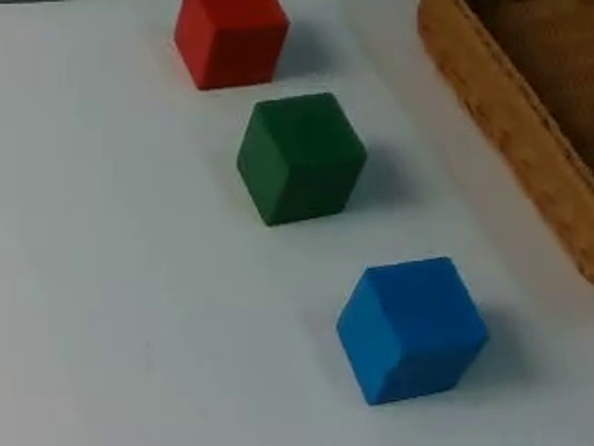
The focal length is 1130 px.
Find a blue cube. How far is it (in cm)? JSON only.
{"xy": [411, 328], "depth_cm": 54.3}
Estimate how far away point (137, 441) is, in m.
0.529
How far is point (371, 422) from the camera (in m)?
0.563
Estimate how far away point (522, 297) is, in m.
0.640
